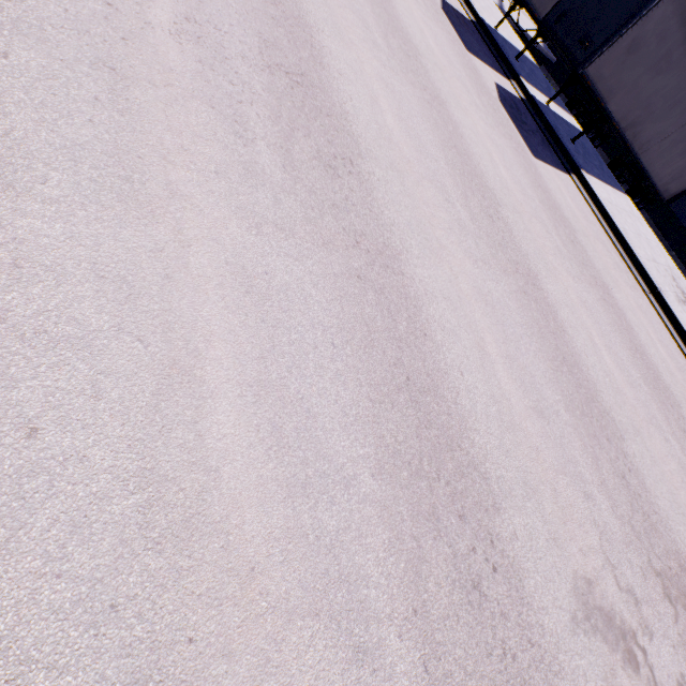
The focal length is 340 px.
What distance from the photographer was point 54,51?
3.14 metres

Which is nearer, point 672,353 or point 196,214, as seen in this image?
point 196,214

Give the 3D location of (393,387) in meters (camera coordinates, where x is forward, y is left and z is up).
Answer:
(3.56, -0.53, -0.46)

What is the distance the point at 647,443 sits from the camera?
6.17 metres

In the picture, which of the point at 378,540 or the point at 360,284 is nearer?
the point at 378,540

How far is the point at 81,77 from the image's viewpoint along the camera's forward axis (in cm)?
318

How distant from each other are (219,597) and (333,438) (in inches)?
51.6

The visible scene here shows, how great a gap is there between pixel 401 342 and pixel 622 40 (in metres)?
13.2

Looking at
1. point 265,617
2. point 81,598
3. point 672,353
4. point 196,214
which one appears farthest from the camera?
point 672,353

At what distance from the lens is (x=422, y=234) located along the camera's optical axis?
517 cm

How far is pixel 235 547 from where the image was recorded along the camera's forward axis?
2.24 m

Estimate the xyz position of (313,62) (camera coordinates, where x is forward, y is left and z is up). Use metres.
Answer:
(5.69, 0.49, 4.65)

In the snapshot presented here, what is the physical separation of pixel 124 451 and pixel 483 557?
3204mm

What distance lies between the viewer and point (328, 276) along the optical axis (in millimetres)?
3752

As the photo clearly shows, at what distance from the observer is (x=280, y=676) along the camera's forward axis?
2.08 m

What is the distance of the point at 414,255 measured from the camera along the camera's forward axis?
4.80 metres

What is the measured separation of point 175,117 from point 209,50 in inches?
61.7

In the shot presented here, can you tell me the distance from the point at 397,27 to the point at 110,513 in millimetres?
11888

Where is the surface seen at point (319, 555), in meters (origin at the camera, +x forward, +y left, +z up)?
(2.49, 0.17, -1.54)

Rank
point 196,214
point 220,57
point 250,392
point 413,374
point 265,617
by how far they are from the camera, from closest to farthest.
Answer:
point 265,617, point 250,392, point 196,214, point 413,374, point 220,57

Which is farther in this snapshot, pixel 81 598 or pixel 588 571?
pixel 588 571

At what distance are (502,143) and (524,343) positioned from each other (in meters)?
7.05

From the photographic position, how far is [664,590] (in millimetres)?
4520
